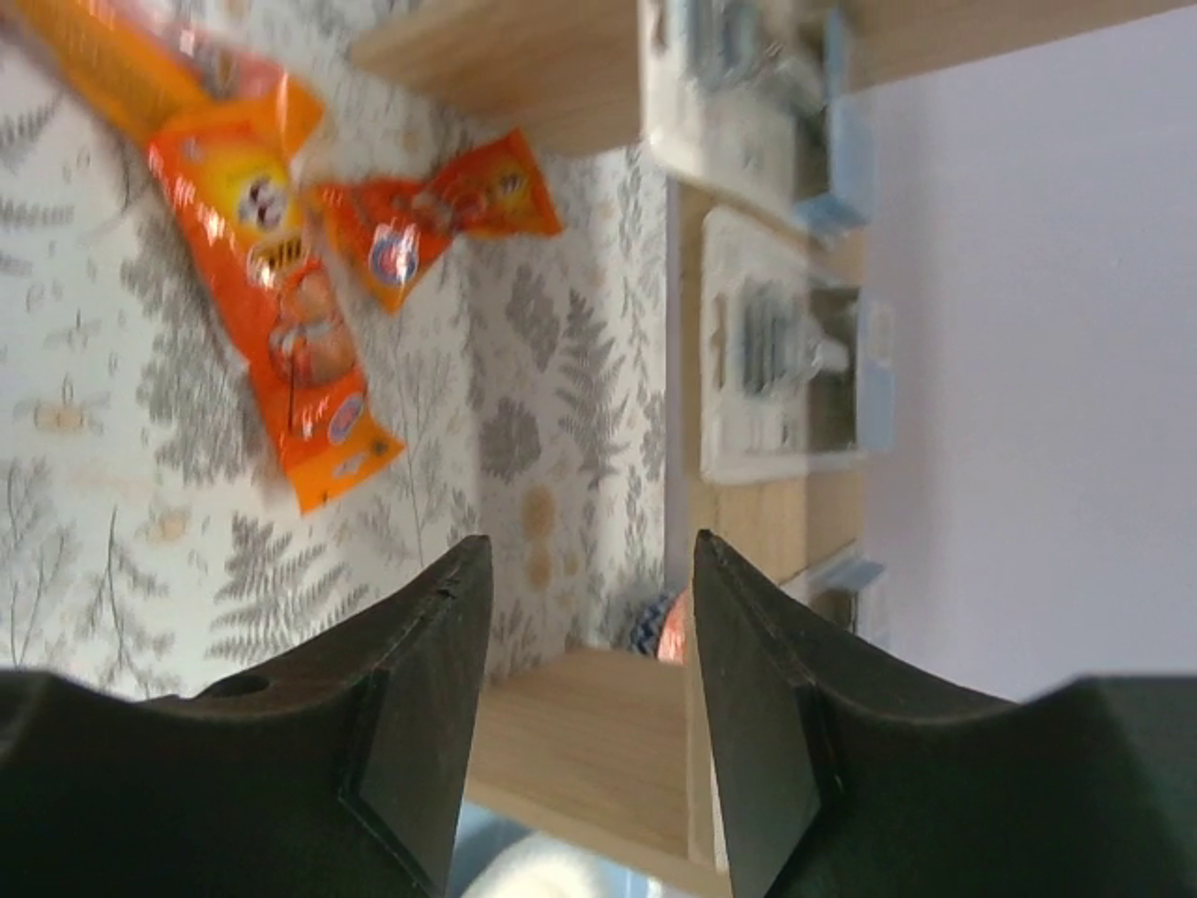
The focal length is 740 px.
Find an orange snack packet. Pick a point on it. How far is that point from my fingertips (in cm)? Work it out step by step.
Where the fingertips would meet: pixel (592, 552), depth ≈ 14.9 cm
Orange snack packet: pixel (217, 163), depth ≈ 30.1 cm
Ahead = object depth − fingertip depth = 30.1 − 14.9 = 15.2 cm
Right of the fingertips ≈ -15.6 cm
Down from the fingertips ≈ -14.0 cm
Straight-line distance = √(ahead² + right² + down²) = √(15.2² + (-15.6)² + (-14.0)²) = 25.9 cm
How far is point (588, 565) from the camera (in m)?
0.580
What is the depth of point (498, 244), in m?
0.489
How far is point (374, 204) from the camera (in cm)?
37.9
